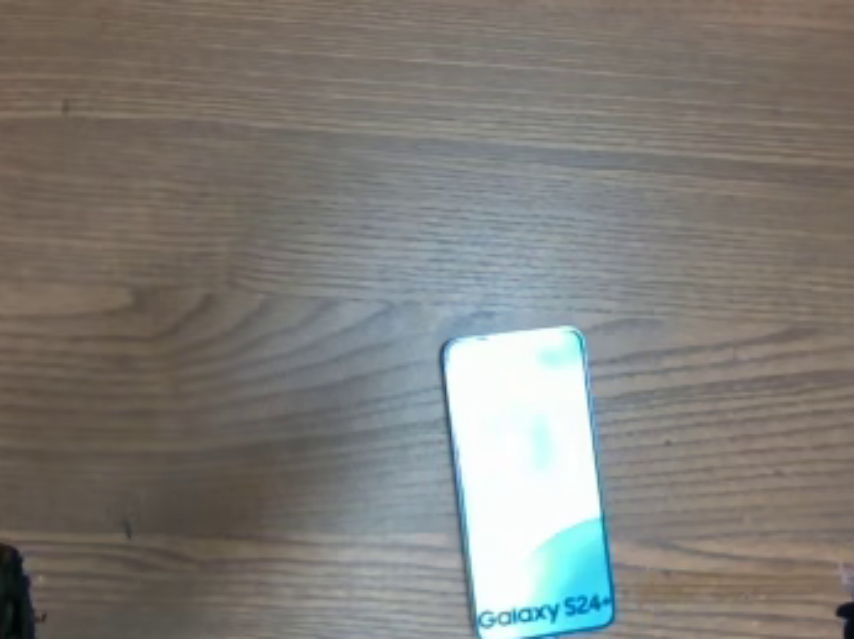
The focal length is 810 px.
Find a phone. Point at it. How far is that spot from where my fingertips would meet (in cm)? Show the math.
Where the fingertips would meet: pixel (411, 591), depth: about 9.5 cm
Phone: pixel (519, 381), depth: about 42.1 cm
Forward = object depth - fingertip depth = 42.1 - 9.5 = 32.6 cm
Right of the fingertips: about 5.3 cm
Down from the fingertips: about 0.5 cm
Straight-line distance = sqrt(forward^2 + right^2 + down^2) = sqrt(32.6^2 + 5.3^2 + 0.5^2) = 33.0 cm
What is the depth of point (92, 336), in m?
0.403
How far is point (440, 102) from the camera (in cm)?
43.8
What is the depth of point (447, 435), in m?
0.422
